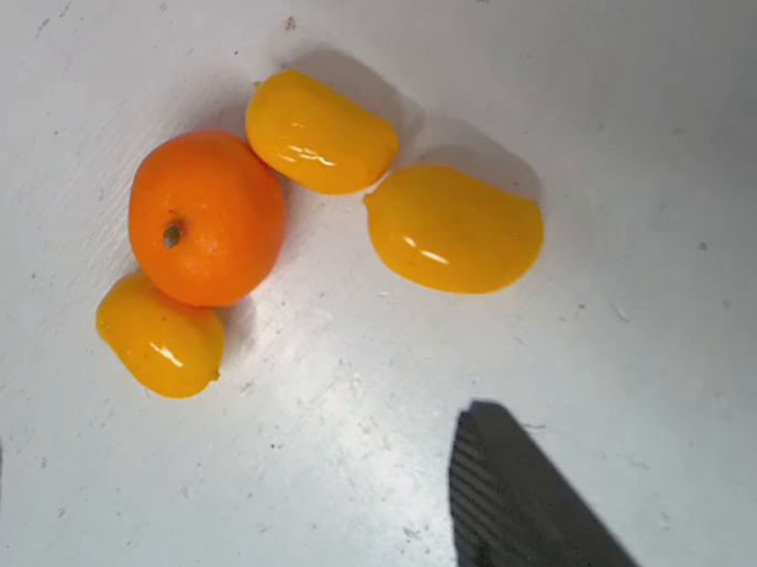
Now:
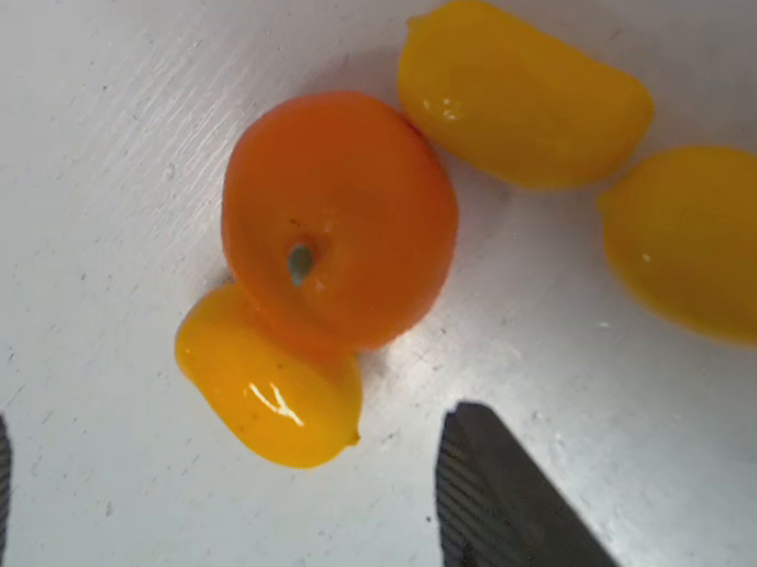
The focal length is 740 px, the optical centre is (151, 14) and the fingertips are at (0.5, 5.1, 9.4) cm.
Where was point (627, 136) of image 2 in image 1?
[386, 160]
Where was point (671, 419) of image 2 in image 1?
[425, 357]
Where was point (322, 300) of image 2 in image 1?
[193, 272]
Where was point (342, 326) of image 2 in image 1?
[206, 292]
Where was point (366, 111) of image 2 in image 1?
[228, 145]
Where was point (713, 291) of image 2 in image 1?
[434, 258]
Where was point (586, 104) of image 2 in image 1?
[362, 141]
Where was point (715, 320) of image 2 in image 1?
[436, 277]
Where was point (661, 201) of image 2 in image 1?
[404, 201]
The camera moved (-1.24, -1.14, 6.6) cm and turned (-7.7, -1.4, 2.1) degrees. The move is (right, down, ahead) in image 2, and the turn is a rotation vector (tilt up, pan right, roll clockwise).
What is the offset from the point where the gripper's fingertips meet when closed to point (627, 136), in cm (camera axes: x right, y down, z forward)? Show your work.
Match in image 1: (386, 160)
Lens distortion: small
Corrected for the turn = (386, 160) rotated by (7.7, 1.4, -2.1) degrees = (405, 51)
Disparity in x = 405 − 627 = -222 px
Pixels from centre = 405 − 151 = 254 px
Depth = (focal length × move right − pixels from centre × move ahead) / disparity = (740 × (-1.24) − 254 × 6.6) / (-222) = (-917.6 − 1676.4) / (-222) = -2594 / (-222) = 11.7 cm
Right of the camera = (x − centre x) × depth / focal length = (627 − 151) × 11.7 / 740 = 7.5 cm
Down from the camera = (y − centre y) × depth / focal length = (136 − 14) × 11.7 / 740 = 1.9 cm
From the fingertips = (right, down, depth) − fingertips = (7.5, 1.9, 11.7) − (0.5, 5.1, 9.4) = (7.0, -3.2, 2.3) cm
Between the fingers? no
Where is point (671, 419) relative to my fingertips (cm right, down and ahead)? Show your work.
Match in image 1: (425, 357)
Lens distortion: small
Corrected for the turn = (425, 357) rotated by (7.7, 1.4, -2.1) degrees = (442, 235)
Disparity in x = 442 − 671 = -229 px
Pixels from centre = 442 − 151 = 291 px
Depth = (focal length × move right − pixels from centre × move ahead) / disparity = (740 × (-1.24) − 291 × 6.6) / (-229) = (-917.6 − 1920.6) / (-229) = -2838.2 / (-229) = 12.4 cm
Right of the camera ≈ 8.7 cm
Down from the camera ≈ 6.3 cm
From the fingertips = (right, down, depth) − fingertips = (8.7, 6.3, 12.4) − (0.5, 5.1, 9.4) = (8.2, 1.2, 3.0) cm
Between the fingers? no
